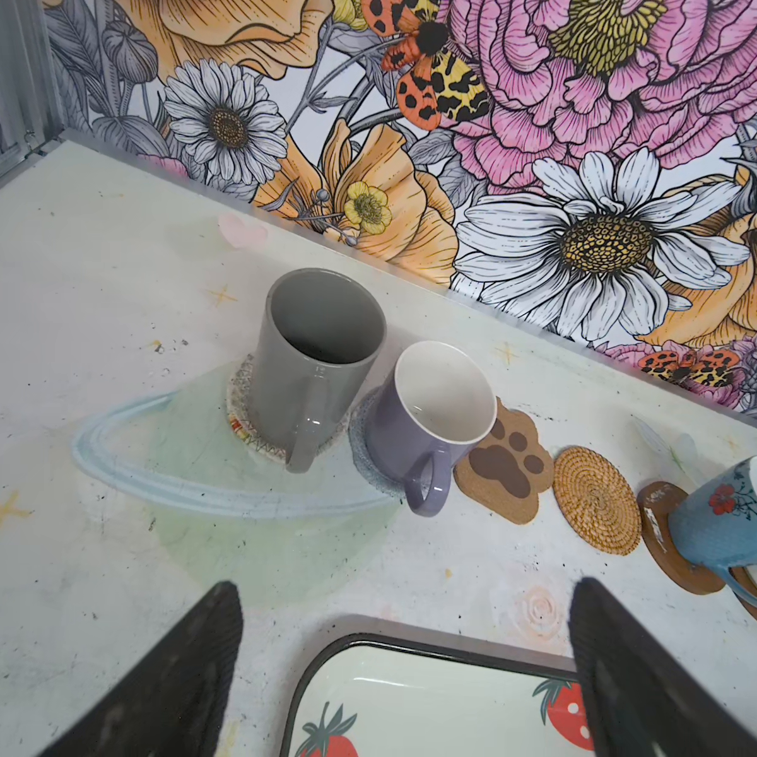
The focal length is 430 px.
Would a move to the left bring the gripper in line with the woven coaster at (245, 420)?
yes

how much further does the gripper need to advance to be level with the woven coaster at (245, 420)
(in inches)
8.9 inches

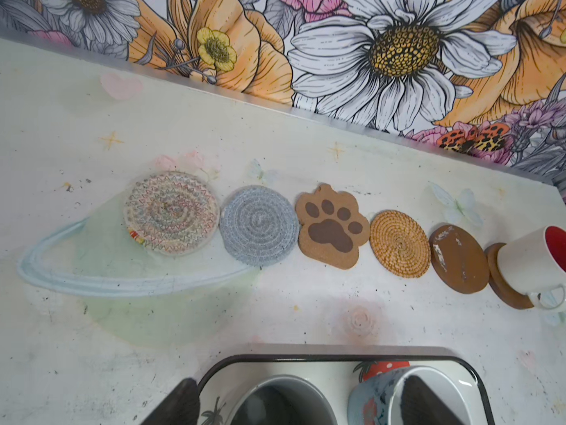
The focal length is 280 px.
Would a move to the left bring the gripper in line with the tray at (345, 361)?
no

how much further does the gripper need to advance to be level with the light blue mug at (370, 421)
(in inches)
3.2 inches

